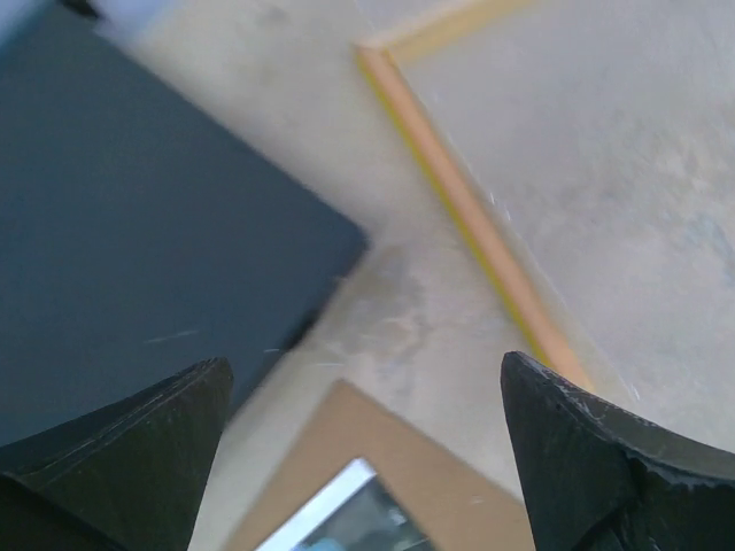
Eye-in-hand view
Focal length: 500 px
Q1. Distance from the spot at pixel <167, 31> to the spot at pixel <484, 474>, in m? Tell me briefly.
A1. About 0.397 m.

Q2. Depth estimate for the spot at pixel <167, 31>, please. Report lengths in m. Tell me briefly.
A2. Around 0.389 m.

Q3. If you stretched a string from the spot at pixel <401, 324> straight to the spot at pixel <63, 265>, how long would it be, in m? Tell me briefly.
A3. Around 0.211 m, point to point.

